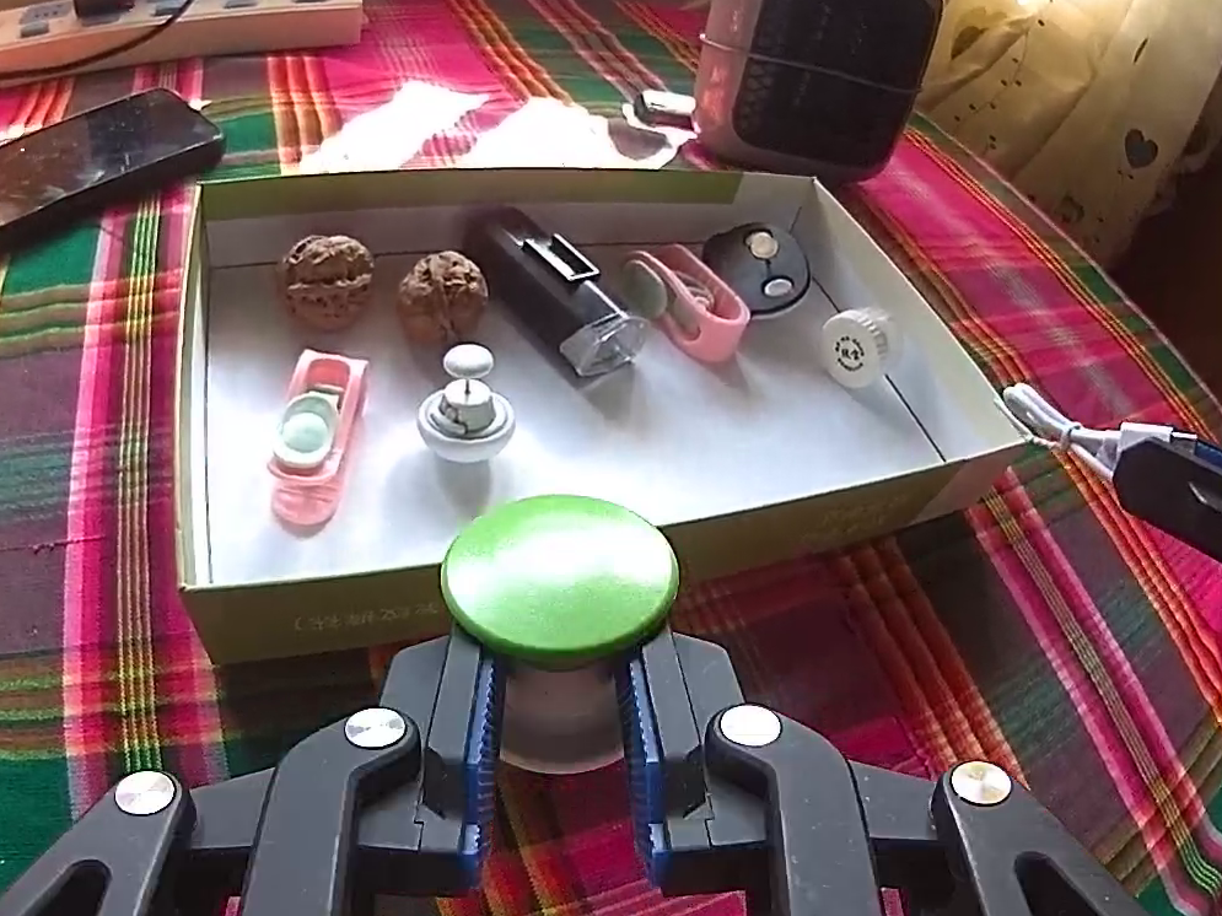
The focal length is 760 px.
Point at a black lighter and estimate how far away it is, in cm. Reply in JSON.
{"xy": [555, 296], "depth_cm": 23.1}
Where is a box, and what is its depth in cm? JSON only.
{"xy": [311, 620], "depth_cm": 14.4}
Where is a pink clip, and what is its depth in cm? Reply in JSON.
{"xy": [687, 300], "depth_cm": 24.9}
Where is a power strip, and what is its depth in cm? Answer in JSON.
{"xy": [259, 25], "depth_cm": 36.0}
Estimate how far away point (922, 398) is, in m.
0.251
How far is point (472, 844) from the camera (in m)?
0.067
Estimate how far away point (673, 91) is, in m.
0.426
